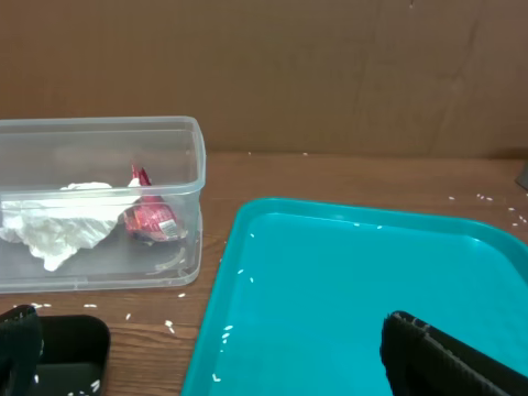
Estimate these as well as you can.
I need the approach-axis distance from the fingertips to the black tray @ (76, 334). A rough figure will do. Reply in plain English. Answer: Looks like 4 in.
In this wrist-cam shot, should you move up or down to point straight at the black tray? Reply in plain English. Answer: Down.
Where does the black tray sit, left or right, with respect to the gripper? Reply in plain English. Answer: Left for the black tray.
